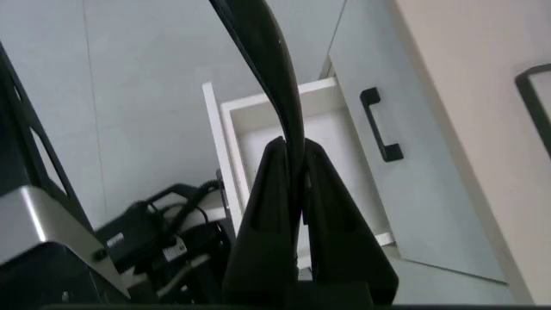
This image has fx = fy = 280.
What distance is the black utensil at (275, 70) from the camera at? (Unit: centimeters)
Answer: 8.5 centimeters
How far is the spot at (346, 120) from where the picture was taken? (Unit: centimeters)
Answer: 65.5 centimeters
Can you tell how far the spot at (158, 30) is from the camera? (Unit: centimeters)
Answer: 114.6 centimeters
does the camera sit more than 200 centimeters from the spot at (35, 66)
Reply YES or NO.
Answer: NO
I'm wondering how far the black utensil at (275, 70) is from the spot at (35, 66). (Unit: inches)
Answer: 60.3 inches
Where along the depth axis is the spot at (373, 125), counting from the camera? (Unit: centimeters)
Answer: 36.6 centimeters
